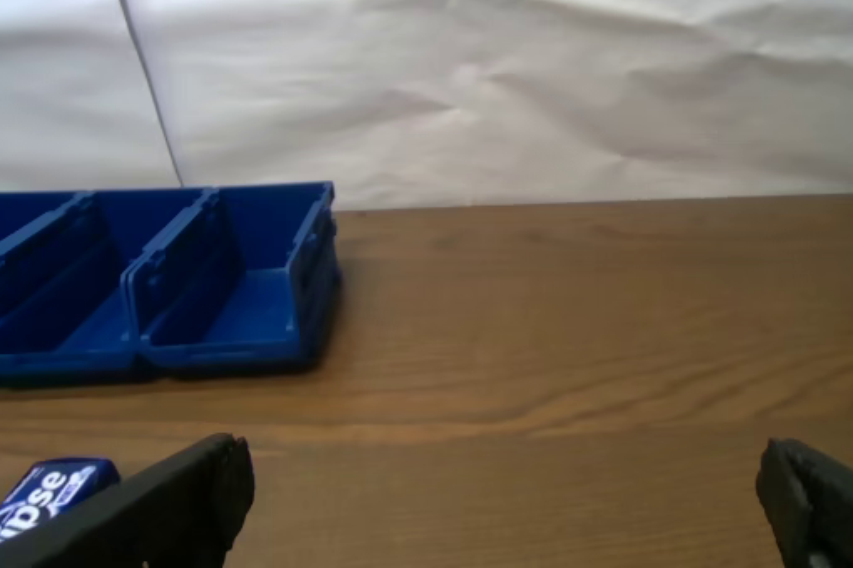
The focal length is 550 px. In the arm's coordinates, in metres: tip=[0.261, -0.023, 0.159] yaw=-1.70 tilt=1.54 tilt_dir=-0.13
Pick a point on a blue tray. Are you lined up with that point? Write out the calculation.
Blue tray: pixel (181, 278)
Where the gripper would land, going straight down: below the picture
Gap right in the picture ≈ -0.233 m
Gap up in the picture ≈ 0.247 m
Picture right, in the arm's axes = (cos(yaw), sin(yaw)) = (cos(-1.70), sin(-1.70)) = (-0.129, -0.992)
Picture up, in the arm's axes = (-sin(yaw), cos(yaw)) = (0.992, -0.129)
Move = gap right × picture right + gap up × picture up = -0.233 × (-0.129, -0.992) + 0.247 × (0.992, -0.129) = (0.275, 0.199) m
Target = tip + move = (0.261, -0.023) + (0.275, 0.199) = (0.536, 0.176) m
Length of the move = √(0.275² + 0.199²) = 0.339 m
Lined up (within 0.02 m)? 0.339 ≥ 0.02, so no
